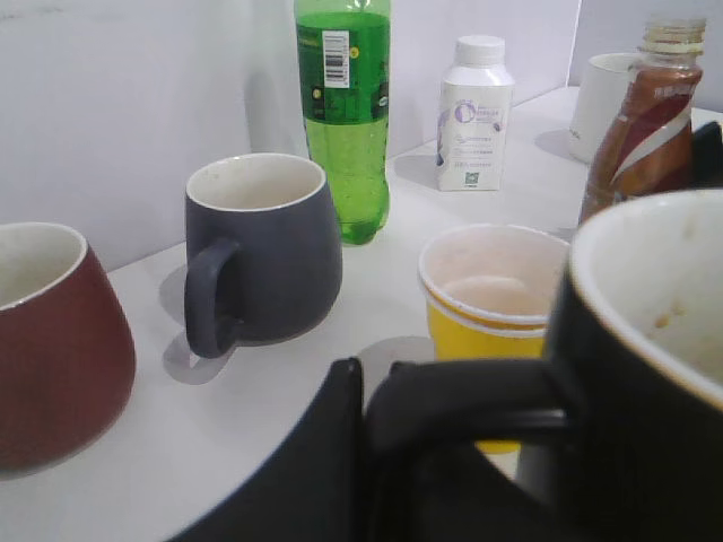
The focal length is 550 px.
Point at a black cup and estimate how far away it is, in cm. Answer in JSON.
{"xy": [616, 417], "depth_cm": 7.4}
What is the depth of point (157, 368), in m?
0.31
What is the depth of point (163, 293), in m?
0.37
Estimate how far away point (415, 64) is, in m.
0.55
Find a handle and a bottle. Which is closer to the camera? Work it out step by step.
Handle: at (211, 332), depth ≈ 27.2 cm
Bottle: at (342, 34), depth ≈ 34.4 cm
Comparison: 27.2 < 34.4
Closer: handle
